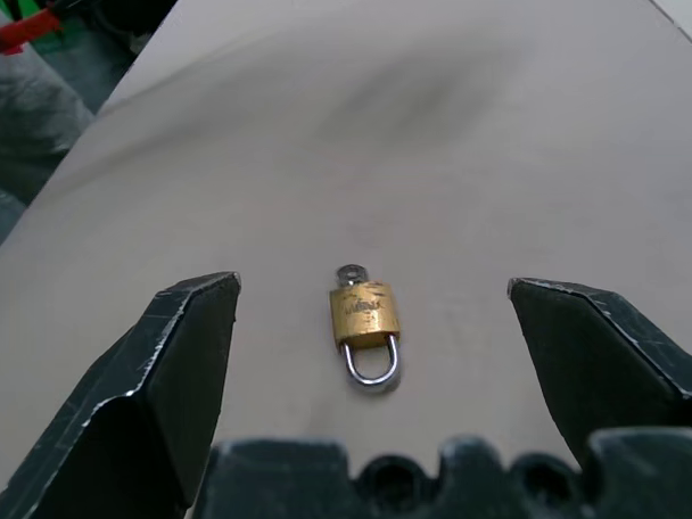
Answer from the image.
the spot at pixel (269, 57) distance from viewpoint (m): 0.333
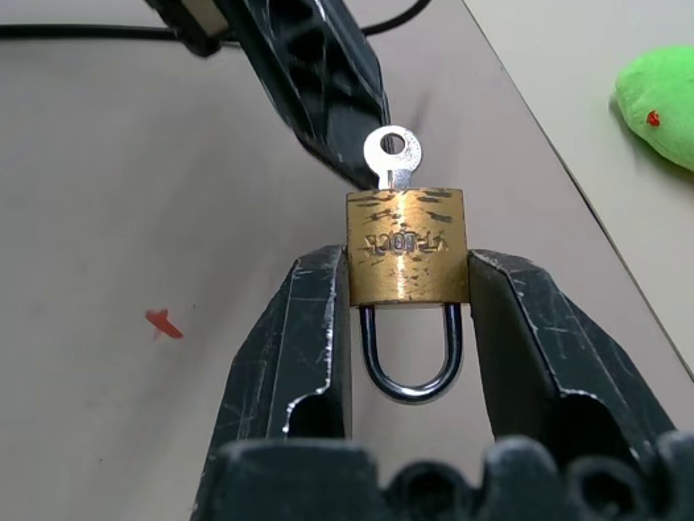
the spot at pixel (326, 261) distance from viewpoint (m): 0.091
